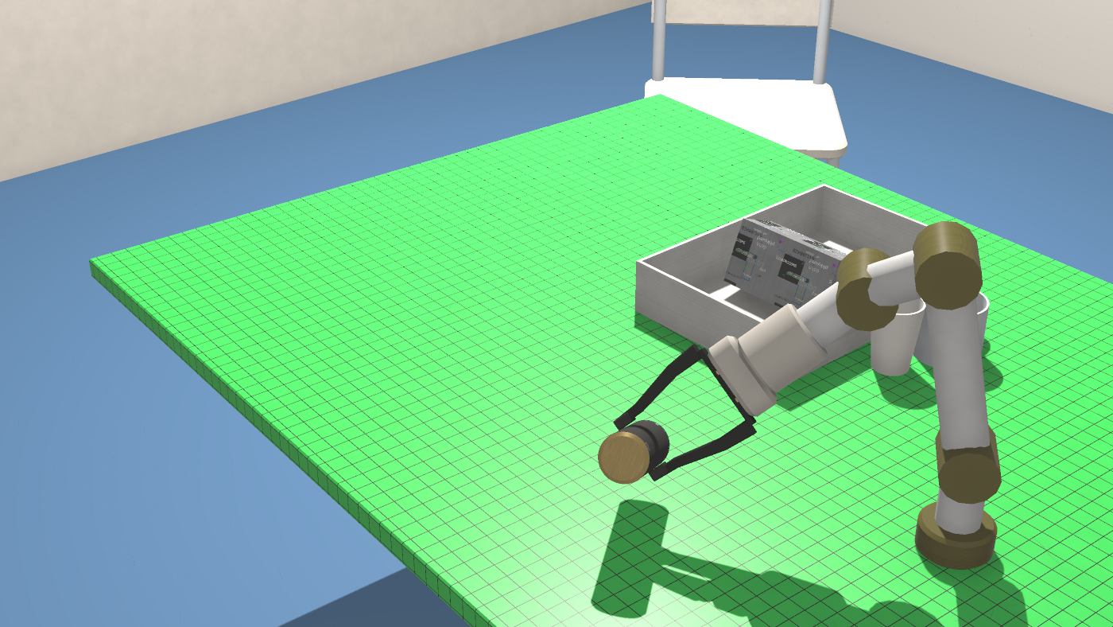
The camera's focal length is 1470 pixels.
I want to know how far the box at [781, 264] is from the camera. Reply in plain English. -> Seen from the camera, the box at [781, 264] lies at a depth of 1.93 m.
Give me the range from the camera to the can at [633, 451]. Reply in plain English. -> Looking through the camera, the can at [633, 451] is about 1.47 m away.
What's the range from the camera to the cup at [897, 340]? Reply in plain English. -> The distance between the lens and the cup at [897, 340] is 1.80 m.
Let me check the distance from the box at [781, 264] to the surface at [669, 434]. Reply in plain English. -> The straight-line distance between the box at [781, 264] and the surface at [669, 434] is 0.34 m.
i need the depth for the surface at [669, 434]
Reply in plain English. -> In this image, the depth of the surface at [669, 434] is roughly 1.72 m.
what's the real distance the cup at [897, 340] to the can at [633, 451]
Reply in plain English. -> Between the cup at [897, 340] and the can at [633, 451], the distance is 0.48 m.
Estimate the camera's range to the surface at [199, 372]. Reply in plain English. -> Relative to the camera, the surface at [199, 372] sits at a depth of 1.88 m.
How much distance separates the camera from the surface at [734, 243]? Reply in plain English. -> The surface at [734, 243] appears at a camera distance of 2.06 m.
